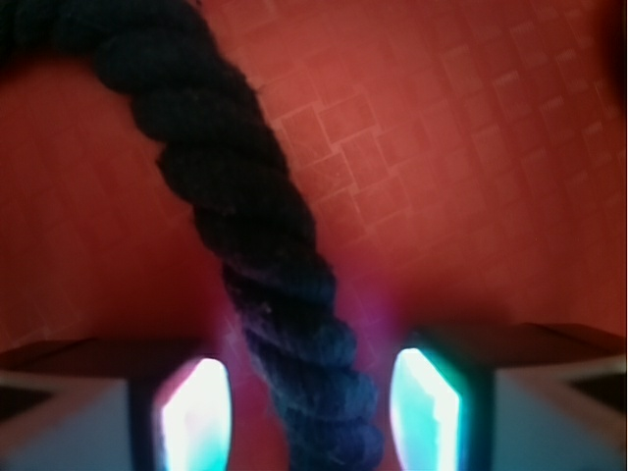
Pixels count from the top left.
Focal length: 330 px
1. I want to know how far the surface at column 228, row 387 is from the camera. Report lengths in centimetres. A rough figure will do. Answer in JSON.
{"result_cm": 6}
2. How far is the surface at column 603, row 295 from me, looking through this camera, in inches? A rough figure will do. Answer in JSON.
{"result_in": 3}
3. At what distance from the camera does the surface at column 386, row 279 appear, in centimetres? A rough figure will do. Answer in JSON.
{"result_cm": 6}
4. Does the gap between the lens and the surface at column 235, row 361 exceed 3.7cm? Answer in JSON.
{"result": true}
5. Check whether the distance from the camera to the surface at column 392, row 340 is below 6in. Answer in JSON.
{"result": true}
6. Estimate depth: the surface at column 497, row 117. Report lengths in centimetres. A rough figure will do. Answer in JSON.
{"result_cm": 6}
